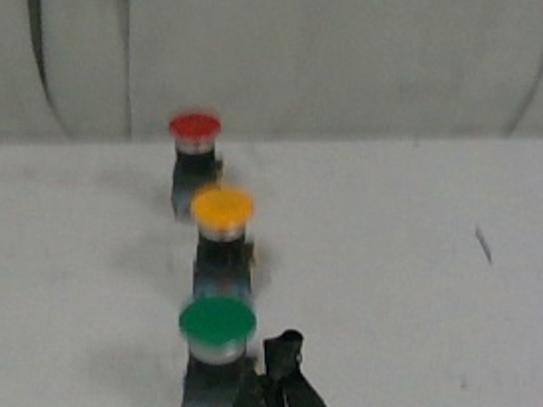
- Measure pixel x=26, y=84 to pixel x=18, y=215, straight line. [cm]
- approx. 12.1 centimeters
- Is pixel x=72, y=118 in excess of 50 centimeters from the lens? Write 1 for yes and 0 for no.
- 1
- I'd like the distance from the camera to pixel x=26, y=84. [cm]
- approx. 64.0 centimeters
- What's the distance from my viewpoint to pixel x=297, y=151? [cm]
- approx. 69.0 centimeters
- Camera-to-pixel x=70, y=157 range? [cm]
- approx. 66.9 centimeters
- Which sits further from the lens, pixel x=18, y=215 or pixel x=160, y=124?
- pixel x=160, y=124
